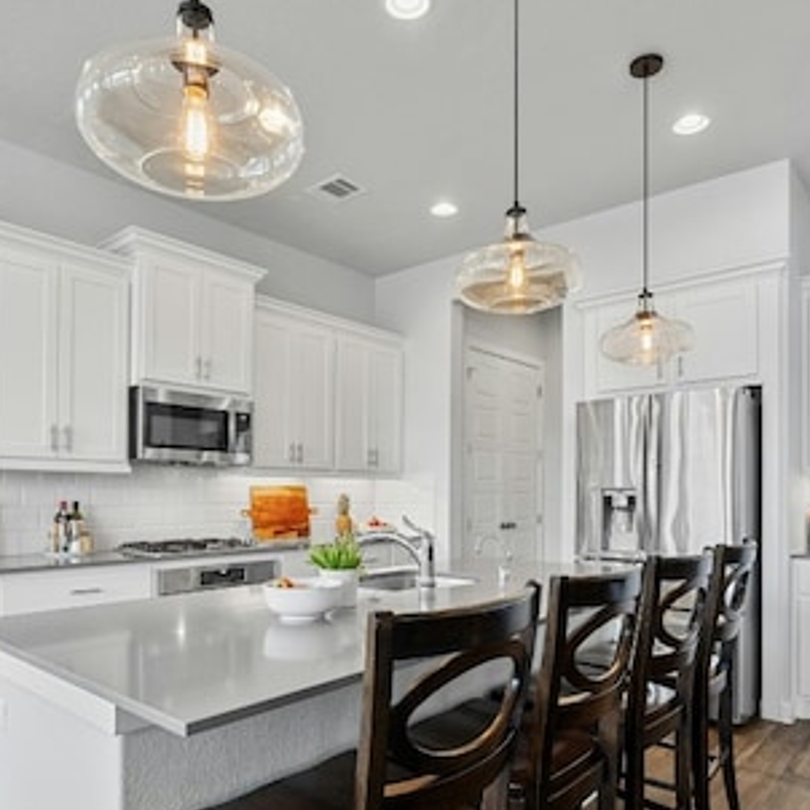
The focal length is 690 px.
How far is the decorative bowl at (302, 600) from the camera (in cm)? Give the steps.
Endpoints: (264, 599), (340, 600)
Real size ≈ 19.7 cm
Apparent size = sqrt((340 - 264)^2 + (600 - 599)^2) = 76 px
Depth = focal length * real size / apparent size = 690 * 19.7 / 76 = 178.9 cm
